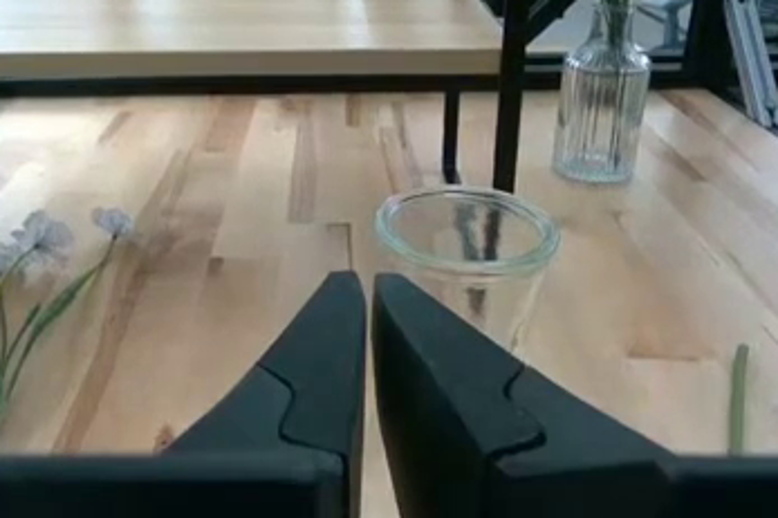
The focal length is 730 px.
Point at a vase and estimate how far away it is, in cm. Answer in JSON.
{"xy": [606, 66], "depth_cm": 51.7}
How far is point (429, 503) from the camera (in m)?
0.074
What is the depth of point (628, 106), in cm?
52.0
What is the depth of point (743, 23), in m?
0.666
